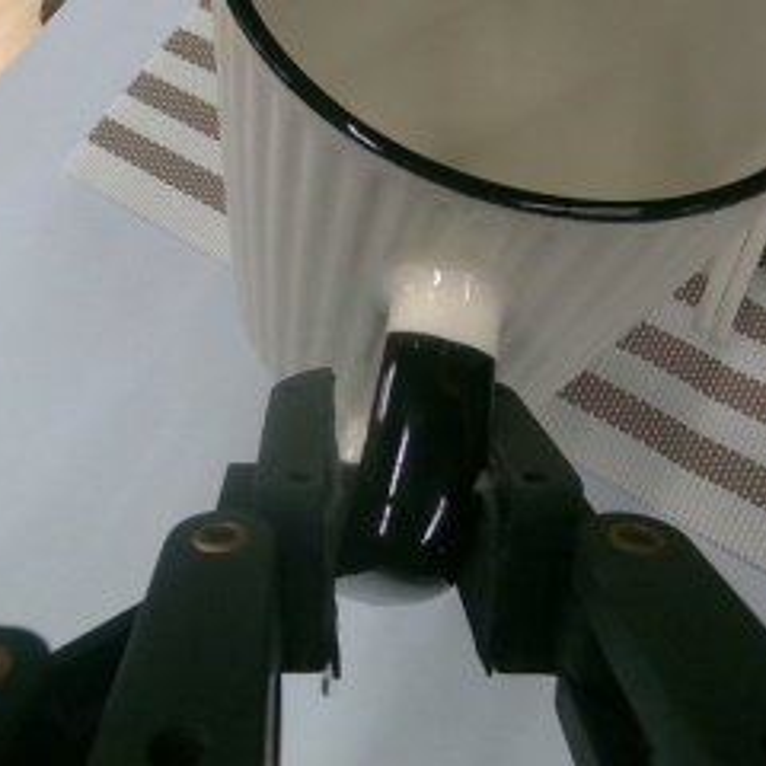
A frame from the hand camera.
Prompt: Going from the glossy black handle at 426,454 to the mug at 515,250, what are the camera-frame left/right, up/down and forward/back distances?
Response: right by 0.008 metres / up by 0.020 metres / back by 0.006 metres

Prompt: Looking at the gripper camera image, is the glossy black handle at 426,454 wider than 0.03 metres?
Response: no

